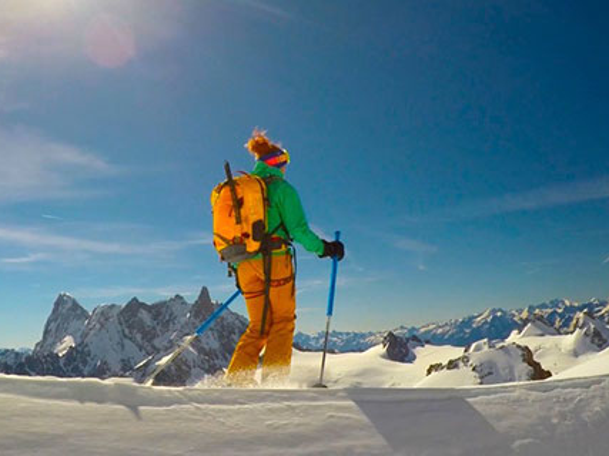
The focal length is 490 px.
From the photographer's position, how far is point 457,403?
10.3 ft

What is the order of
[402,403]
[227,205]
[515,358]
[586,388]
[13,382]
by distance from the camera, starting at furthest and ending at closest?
[515,358] > [227,205] > [586,388] > [402,403] > [13,382]

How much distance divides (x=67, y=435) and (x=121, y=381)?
698 mm

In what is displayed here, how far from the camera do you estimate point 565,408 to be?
3296 mm

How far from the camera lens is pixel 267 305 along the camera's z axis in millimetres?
5376

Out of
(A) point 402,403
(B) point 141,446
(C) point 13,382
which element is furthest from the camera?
(A) point 402,403

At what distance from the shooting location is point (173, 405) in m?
2.64

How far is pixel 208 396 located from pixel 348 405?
0.83 metres

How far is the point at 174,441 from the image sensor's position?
7.43 feet

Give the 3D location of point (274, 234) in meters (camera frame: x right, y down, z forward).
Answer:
(-0.34, 0.08, 5.45)

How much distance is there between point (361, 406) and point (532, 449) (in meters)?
0.96

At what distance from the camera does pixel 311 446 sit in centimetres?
240

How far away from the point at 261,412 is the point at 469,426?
1209mm

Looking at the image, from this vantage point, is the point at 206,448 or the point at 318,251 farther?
the point at 318,251

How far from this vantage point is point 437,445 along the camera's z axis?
8.50 feet

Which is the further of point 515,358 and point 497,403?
point 515,358

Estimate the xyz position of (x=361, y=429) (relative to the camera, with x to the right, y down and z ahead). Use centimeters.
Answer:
(30, 109, 263)

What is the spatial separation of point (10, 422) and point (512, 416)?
2771 millimetres

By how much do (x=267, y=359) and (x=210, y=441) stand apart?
303cm

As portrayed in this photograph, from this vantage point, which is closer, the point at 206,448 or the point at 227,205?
the point at 206,448

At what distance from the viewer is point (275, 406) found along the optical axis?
110 inches

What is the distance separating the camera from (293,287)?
5.67 m

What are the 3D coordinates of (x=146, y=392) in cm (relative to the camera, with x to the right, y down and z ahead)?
(-90, 94, 277)
